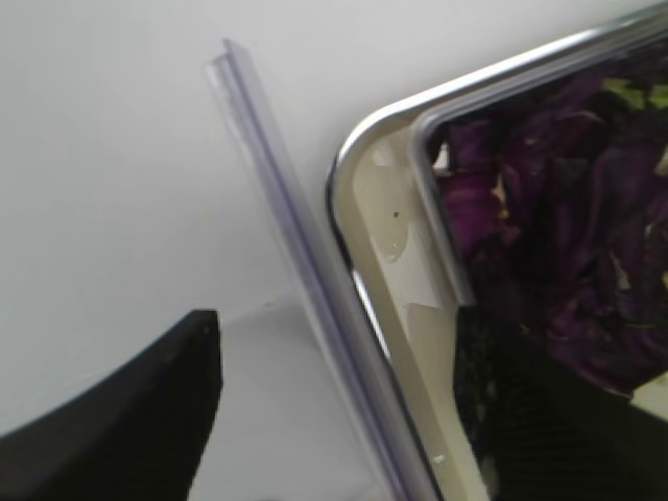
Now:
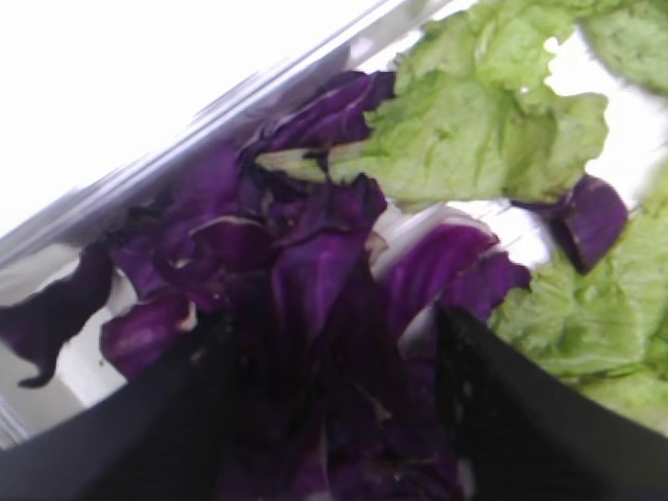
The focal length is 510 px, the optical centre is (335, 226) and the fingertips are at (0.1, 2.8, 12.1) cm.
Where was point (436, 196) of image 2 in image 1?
out of view
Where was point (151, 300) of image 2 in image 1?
[470, 170]
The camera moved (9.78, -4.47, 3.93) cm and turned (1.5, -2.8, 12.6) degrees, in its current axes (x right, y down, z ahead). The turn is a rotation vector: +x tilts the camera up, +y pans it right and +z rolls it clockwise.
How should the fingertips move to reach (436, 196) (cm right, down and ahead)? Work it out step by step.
Same point in image 1: out of view, so can't triangulate
Estimated depth ≈ 13.0 cm
Right of the camera = (x − centre x) × depth ÷ focal length = (436 − 335) × 13.0 ÷ 510 = 2.6 cm
Down from the camera = (y − centre y) × depth ÷ focal length = (196 − 226) × 13.0 ÷ 510 = -0.8 cm
From the fingertips = (right, down, depth) − fingertips = (2.6, -0.8, 13.0) − (0.1, 2.8, 12.1) = (2.5, -3.6, 0.9) cm
Would the fingertips close on that exact spot? no
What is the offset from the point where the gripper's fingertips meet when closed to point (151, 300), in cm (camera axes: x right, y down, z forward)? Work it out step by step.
Same point in image 1: (470, 170)
Lens distortion: small
With the camera's turn undone = (470, 170) rotated by (-1.5, 2.8, -12.6) degrees = (482, 152)
Disparity in x = 482 − 151 = 331 px
Pixels from centre = 482 − 335 = 147 px
Depth = (focal length × move right − pixels from centre × move ahead) ÷ disparity = (510 × 9.78 − 147 × 3.93) ÷ 331 = (4987.8 − 577.71) ÷ 331 = 4410.09 ÷ 331 = 13.3 cm
Right of the camera = (x − centre x) × depth ÷ focal length = (151 − 335) × 13.3 ÷ 510 = -4.8 cm
Down from the camera = (y − centre y) × depth ÷ focal length = (300 − 226) × 13.3 ÷ 510 = 1.9 cm
From the fingertips = (right, down, depth) − fingertips = (-4.8, 1.9, 13.3) − (0.1, 2.8, 12.1) = (-4.9, -0.9, 1.2) cm
Would the fingertips close on that exact spot? maybe
